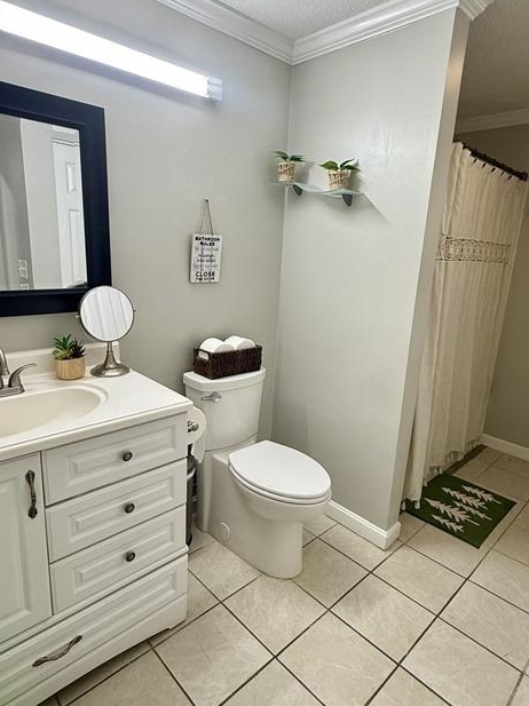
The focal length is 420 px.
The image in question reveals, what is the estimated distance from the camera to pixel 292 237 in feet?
7.32

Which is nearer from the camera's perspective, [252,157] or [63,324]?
[63,324]

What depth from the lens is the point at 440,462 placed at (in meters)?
2.66

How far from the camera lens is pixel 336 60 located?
6.28 ft

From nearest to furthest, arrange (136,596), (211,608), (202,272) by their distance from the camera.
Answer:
(136,596) < (211,608) < (202,272)

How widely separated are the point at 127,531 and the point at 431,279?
157cm

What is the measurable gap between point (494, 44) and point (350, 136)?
30.5 inches

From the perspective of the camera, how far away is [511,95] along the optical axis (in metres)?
2.50

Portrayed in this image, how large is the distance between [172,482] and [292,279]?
128 centimetres

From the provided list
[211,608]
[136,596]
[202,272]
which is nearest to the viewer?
[136,596]

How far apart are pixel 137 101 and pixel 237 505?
67.7 inches

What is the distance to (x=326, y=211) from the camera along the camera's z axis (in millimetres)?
2054

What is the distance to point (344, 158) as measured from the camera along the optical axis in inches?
76.2

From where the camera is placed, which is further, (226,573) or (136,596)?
(226,573)

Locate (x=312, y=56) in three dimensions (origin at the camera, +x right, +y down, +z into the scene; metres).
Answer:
(0.22, -1.41, 2.00)

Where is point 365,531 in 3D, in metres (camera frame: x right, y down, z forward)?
(0.50, 0.88, 2.10)

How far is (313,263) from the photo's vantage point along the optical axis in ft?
7.08

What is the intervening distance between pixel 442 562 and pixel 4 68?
8.46 feet

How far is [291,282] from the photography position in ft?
7.48

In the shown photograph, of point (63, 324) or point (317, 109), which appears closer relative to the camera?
point (63, 324)

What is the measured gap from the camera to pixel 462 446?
2.85 meters

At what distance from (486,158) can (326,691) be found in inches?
98.1

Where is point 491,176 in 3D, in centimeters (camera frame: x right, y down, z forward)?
(126, -98, 234)
